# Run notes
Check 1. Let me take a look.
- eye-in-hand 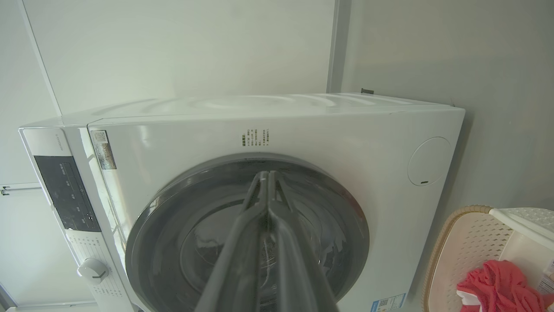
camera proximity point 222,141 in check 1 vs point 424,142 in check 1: point 222,141 in check 1
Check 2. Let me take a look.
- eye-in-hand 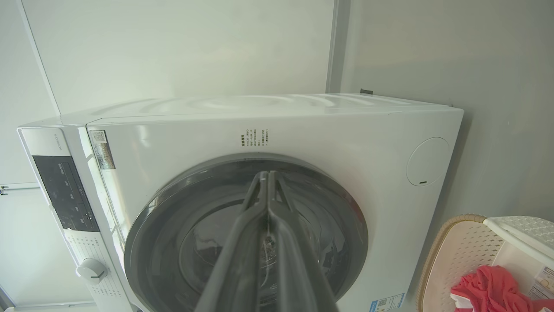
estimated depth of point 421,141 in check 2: 32.2 cm
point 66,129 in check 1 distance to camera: 26.0 cm
